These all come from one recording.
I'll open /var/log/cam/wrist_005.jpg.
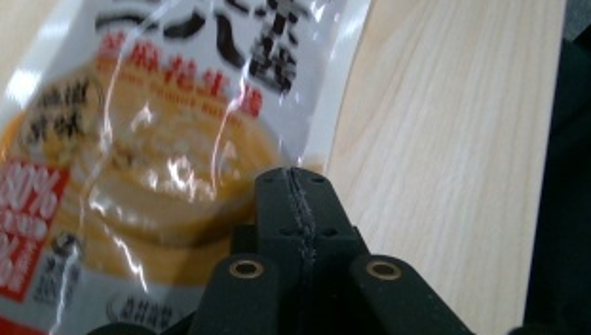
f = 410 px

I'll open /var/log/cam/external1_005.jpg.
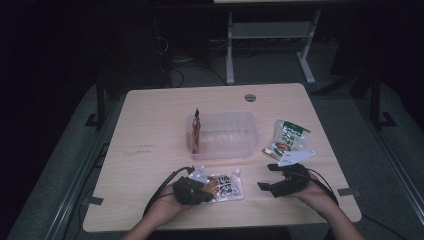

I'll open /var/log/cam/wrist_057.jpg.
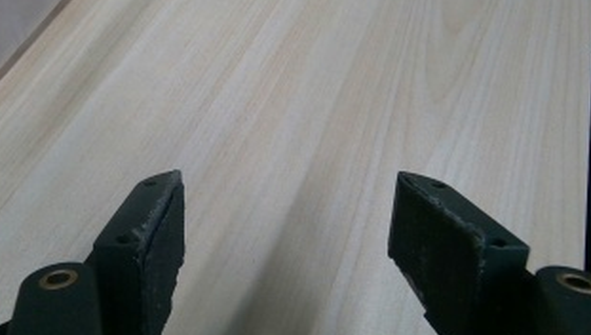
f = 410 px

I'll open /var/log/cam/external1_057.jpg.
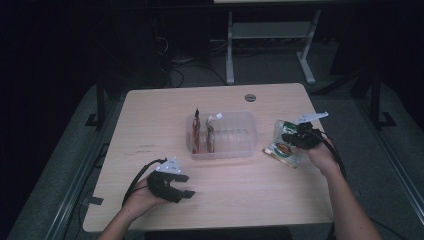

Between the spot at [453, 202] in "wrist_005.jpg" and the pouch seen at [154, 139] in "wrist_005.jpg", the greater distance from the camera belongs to the spot at [453, 202] in "wrist_005.jpg".
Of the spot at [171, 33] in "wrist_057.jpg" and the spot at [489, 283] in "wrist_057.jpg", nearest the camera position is the spot at [489, 283] in "wrist_057.jpg".
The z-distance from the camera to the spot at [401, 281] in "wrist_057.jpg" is 14.1 cm.
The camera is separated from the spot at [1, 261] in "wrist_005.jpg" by 8.5 cm.
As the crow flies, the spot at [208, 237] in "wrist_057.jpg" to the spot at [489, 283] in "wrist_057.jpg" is 8.9 cm.
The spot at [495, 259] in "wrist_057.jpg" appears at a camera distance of 6.3 cm.
